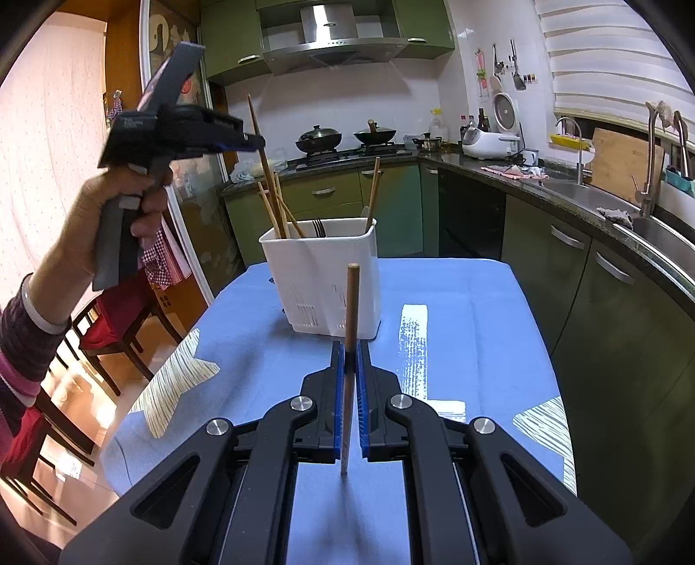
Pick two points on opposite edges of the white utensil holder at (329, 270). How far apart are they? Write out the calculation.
True size ≈ 16.2 cm
Opposite edges: (317, 221), (324, 335)
Apparent size = √((324 - 317)² + (335 - 221)²) = 114 px
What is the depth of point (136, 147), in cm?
12.7
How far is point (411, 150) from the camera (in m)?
1.734
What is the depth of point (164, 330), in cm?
168.9
